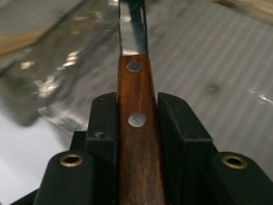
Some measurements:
[request] If I'm looking through this camera, how far away is point [171, 14]? No need to be exact.
[reply] roughly 12 in
[request] If I'm looking through this camera, how far away is point [246, 9]? No need to be exact.
[reply] roughly 13 in
[request] If I'm looking through this camera, how far away is point [19, 83]? No need to be exact.
[reply] roughly 8 in
[request] If I'm looking through this camera, how far away is point [242, 113]? No need to be exact.
[reply] roughly 10 in
[request] If I'm looking through this camera, how far away is point [1, 107]? No need to be exact.
[reply] roughly 9 in
[request] If I'm looking through this camera, how far away is point [29, 165]? No need to be exact.
[reply] roughly 9 in
[request] Please tell me the depth of point [250, 42] as seen from the camera. No need to be exact.
[reply] roughly 12 in
[request] How far from point [242, 113] is point [246, 9]? No need to be exact.
[reply] roughly 5 in
